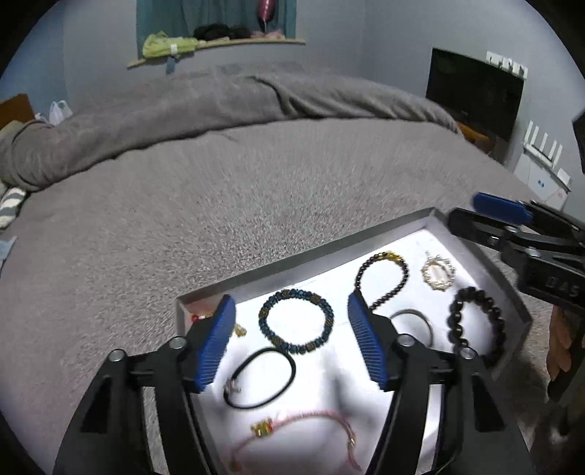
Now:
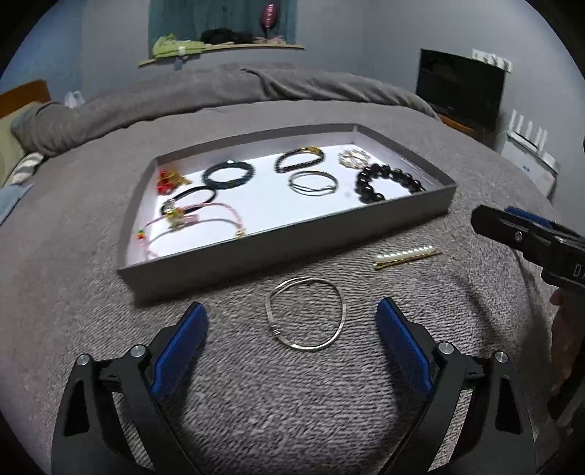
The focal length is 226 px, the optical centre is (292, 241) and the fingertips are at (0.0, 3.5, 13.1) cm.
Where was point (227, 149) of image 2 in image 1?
[284, 273]
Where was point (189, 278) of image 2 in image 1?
out of view
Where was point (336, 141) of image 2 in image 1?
[410, 230]
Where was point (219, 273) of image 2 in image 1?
out of view
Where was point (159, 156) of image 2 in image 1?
[185, 295]
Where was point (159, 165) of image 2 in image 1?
[188, 304]
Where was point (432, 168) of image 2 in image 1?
[513, 294]
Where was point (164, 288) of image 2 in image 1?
out of view
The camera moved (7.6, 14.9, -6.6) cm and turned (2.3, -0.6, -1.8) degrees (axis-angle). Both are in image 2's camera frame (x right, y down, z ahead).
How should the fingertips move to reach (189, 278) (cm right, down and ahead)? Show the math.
Same point in image 1: out of view, so can't triangulate
Estimated depth ≈ 12.0 cm
Right of the camera ≈ -6.0 cm
Down from the camera ≈ 2.2 cm
From the fingertips = (right, down, depth) − fingertips = (-6.0, 2.2, 12.0) − (0.0, 3.5, 13.1) = (-6.0, -1.3, -1.1) cm
Would closing now pinch that exact spot? no
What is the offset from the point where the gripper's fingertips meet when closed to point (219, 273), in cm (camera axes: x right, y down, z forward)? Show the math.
Same point in image 1: out of view, so can't triangulate
Estimated depth ≈ 12.7 cm
Right of the camera ≈ -4.3 cm
Down from the camera ≈ 1.9 cm
From the fingertips = (right, down, depth) − fingertips = (-4.3, 1.9, 12.7) − (0.0, 3.5, 13.1) = (-4.3, -1.6, -0.4) cm
Would closing now pinch that exact spot? maybe
